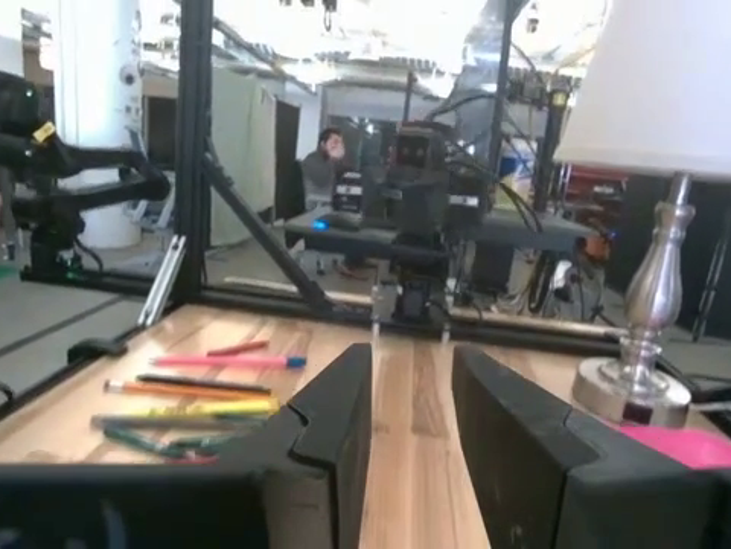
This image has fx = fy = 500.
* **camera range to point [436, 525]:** 365 mm
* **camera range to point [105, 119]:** 3984 mm
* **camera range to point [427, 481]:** 416 mm
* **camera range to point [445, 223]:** 590 mm
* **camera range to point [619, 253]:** 4313 mm
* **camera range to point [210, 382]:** 525 mm
